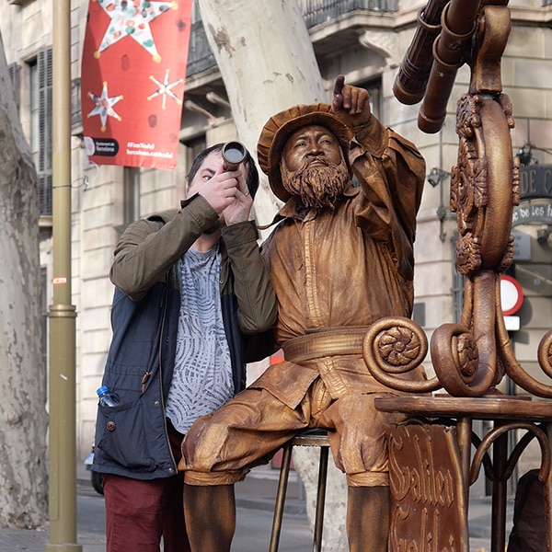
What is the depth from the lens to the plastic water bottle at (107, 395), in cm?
665.4
